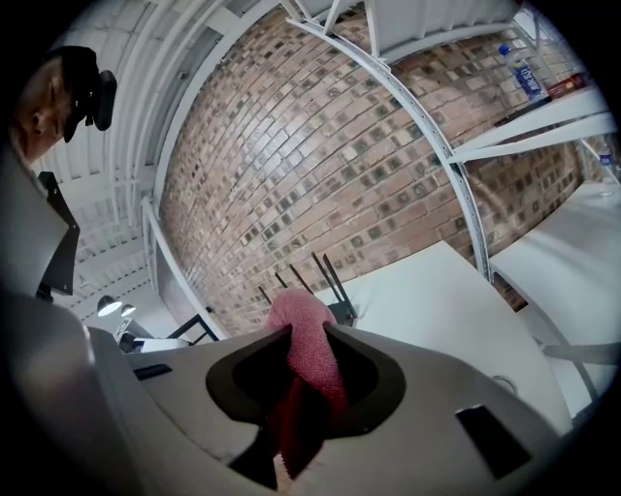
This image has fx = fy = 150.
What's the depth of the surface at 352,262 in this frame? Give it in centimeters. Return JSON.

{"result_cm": 62.4}

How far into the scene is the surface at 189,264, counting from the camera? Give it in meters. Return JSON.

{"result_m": 1.380}

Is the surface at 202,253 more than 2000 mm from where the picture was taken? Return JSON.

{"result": false}

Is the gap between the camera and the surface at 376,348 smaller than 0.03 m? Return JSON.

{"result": false}

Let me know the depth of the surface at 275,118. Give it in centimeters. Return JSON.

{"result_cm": 52.4}

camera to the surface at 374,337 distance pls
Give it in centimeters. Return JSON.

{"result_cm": 7.4}

